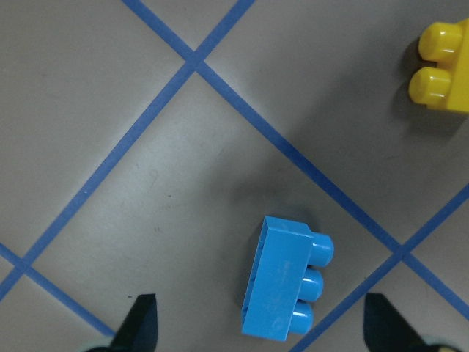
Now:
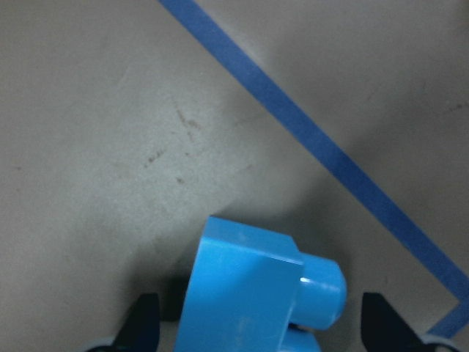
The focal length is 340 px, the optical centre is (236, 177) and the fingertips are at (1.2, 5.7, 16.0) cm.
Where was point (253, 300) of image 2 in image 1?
[291, 254]
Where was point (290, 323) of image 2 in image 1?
[308, 264]
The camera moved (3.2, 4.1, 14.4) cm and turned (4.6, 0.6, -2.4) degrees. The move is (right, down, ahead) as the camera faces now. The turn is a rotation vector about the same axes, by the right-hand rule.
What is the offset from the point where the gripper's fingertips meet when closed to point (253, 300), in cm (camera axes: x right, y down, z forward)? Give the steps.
Same point in image 1: (291, 254)
Lens distortion: small
Without the rotation = (291, 254) rotated by (-4.6, -0.6, 2.4) degrees = (285, 285)
Disparity in x = 285 - 253 = 32 px
Pixels from centre = 285 - 236 = 49 px
Depth = (focal length · move right - pixels from centre · move ahead) / disparity = (340 · 3.2 - 49 · 14.4) / 32 = (1088 - 705.6) / 32 = 382.4 / 32 = 11.9 cm
Right of the camera = (x - centre x) · depth / focal length = (253 - 236) · 11.9 / 340 = 0.6 cm
Down from the camera = (y - centre y) · depth / focal length = (300 - 177) · 11.9 / 340 = 4.3 cm
Offset = (right, down, depth) - fingertips = (0.6, 4.3, 11.9) - (1.2, 5.7, 16.0) = (-0.6, -1.4, -4.1) cm
Between the fingers? no
